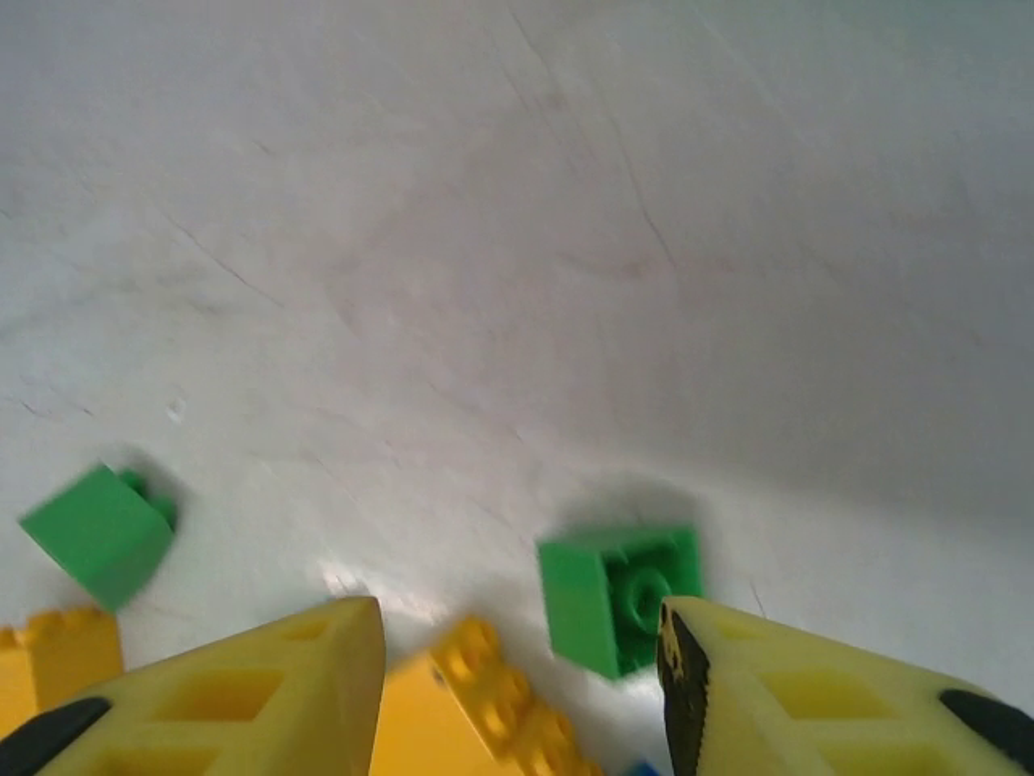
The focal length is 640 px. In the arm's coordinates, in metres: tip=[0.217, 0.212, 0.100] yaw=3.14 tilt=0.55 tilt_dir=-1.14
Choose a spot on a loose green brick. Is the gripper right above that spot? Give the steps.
Loose green brick: at (622, 600)
Where the gripper would land: (585, 542)
Offset right in the picture: about 0.008 m
Offset up in the picture: about -0.015 m
Picture right, in the arm's axes = (cos(yaw), sin(yaw)) = (cos(3.14), sin(3.14)) = (-1.000, 0.002)
Picture up, in the arm's axes = (-sin(yaw), cos(yaw)) = (-0.002, -1.000)
Move = offset right * picture right + offset up * picture up = 0.008 * (-1.000, 0.002) + (-0.015) * (-0.002, -1.000) = (-0.008, 0.015) m
Target = tip + move = (0.217, 0.212) + (-0.008, 0.015) = (0.209, 0.227) m
Distance to move = sqrt((-0.008)^2 + 0.015^2) = 0.017 m
Lined up (within 0.02 m)? 0.017 < 0.02, so yes
